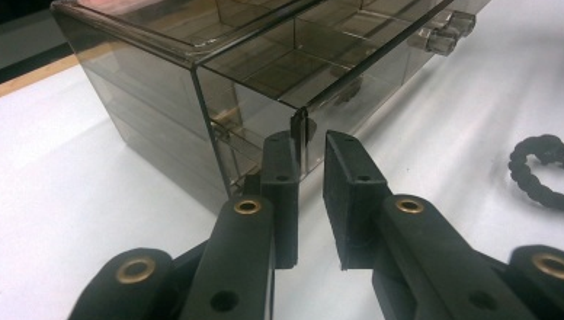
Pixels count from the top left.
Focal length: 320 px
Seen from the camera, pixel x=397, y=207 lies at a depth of three inches.
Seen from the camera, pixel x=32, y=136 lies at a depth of ten inches.
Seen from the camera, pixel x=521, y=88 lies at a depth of ten inches.
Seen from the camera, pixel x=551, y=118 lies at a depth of nine inches.
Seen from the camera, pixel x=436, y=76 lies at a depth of eleven inches.
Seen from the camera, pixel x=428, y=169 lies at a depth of eight inches.
